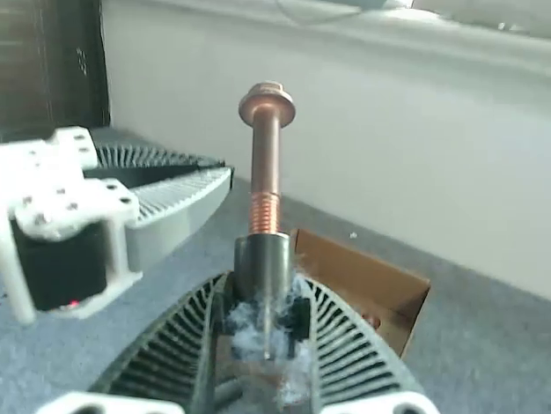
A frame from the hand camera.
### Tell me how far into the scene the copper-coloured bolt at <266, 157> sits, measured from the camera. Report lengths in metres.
Roughly 0.123 m.

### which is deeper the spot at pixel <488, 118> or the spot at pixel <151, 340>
The spot at pixel <488, 118>.

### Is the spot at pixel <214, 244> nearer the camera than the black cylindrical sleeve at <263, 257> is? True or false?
False.

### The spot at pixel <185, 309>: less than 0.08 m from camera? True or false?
False.

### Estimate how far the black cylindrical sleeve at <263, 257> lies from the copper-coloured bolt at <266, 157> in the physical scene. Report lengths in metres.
Roughly 0.032 m.

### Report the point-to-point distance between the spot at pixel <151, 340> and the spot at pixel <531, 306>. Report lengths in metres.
Roughly 0.490 m.

